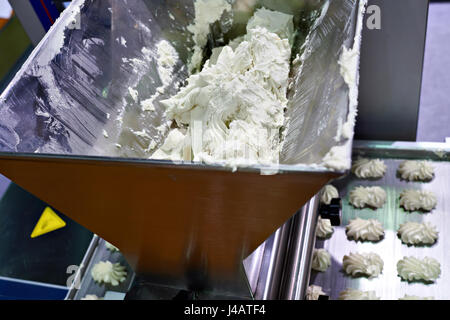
Could you estimate how far pixel (374,266) is from the camera?
31.9 inches

How far into the scene is pixel (243,229), counting from the camera?
25.8 inches

From pixel (374,266), how far is the cream swirl at (419,269)?
2.0 inches

What distance is pixel (353,58) from the camera at?
25.3 inches

Give me the depth of the cream swirl at (419,269).
31.3 inches

